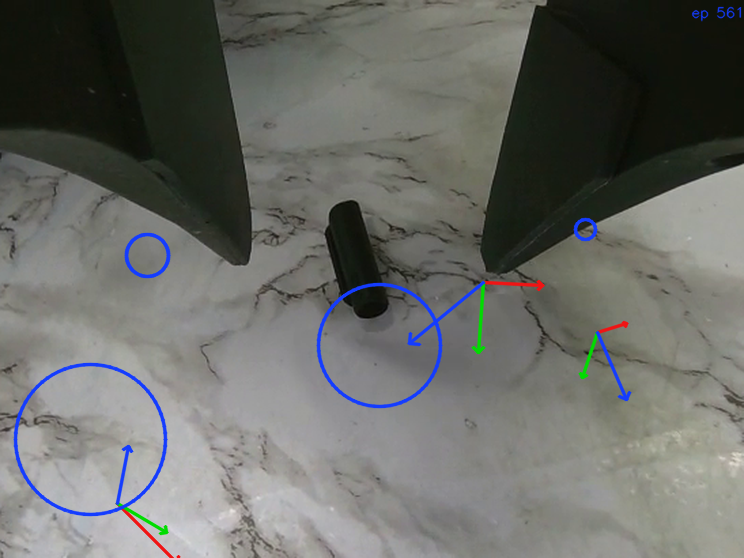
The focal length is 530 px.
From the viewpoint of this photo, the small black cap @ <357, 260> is 17 cm away.
